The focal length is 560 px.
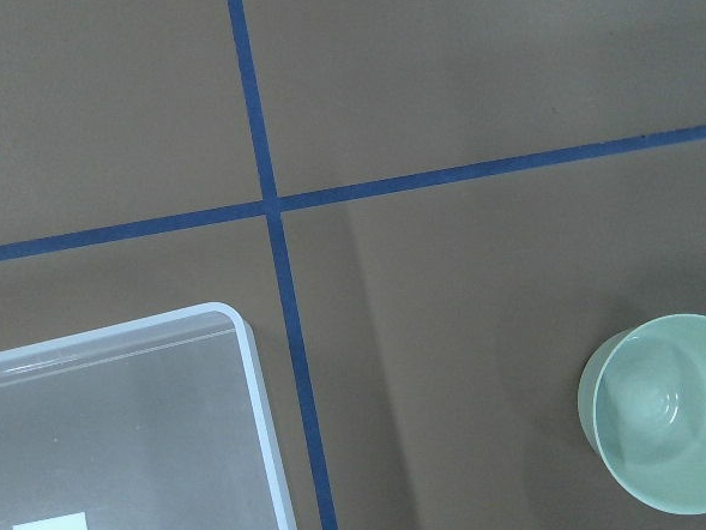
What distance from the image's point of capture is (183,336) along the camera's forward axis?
1.184ft

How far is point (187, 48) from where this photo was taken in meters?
0.37

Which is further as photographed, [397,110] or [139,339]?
[397,110]

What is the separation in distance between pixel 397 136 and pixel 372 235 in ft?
0.23

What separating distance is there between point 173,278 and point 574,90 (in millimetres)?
302

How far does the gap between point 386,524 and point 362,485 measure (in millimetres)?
30

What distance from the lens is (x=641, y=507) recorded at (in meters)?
0.37

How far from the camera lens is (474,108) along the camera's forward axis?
0.38 m

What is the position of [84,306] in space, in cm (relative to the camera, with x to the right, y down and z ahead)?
(-17.3, 2.7, 35.8)

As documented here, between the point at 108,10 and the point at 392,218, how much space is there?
0.24 m

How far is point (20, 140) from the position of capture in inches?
14.25

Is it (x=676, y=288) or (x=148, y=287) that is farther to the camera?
(x=676, y=288)

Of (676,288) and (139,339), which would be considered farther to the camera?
(676,288)

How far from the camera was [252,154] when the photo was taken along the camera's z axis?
0.37 m

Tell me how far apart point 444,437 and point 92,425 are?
226 mm

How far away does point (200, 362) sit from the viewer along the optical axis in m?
0.36

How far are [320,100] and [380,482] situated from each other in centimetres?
25.6

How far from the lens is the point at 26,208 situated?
0.36 meters

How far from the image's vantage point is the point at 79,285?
1.176ft

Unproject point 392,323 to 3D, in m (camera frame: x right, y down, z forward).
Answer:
(0.026, 0.039, 0.370)

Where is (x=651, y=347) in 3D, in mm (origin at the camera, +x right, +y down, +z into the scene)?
(201, 55, 377)
